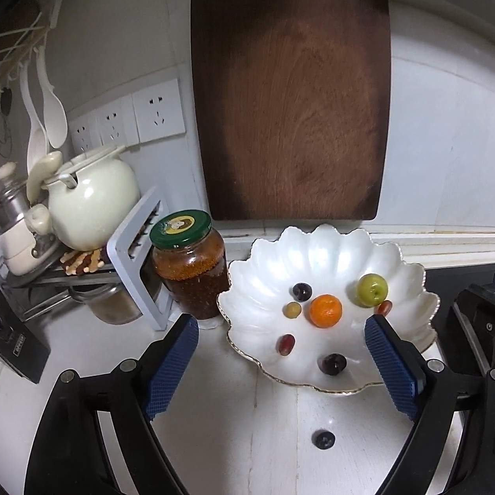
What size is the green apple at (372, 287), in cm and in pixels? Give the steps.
Actual size ≈ 4.8 cm
Endpoints: (372, 273), (372, 307)
Size in the image = 307 − 273 = 34 px
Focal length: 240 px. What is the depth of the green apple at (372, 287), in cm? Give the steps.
Depth = focal length × actual size ÷ size in the image = 240 × 4.8 ÷ 34 = 33.9 cm
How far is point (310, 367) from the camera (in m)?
0.268
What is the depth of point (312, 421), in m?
0.221
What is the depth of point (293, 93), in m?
0.263
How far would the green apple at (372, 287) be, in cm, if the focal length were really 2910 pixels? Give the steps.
Depth = focal length × actual size ÷ size in the image = 2910 × 4.8 ÷ 34 = 410.8 cm
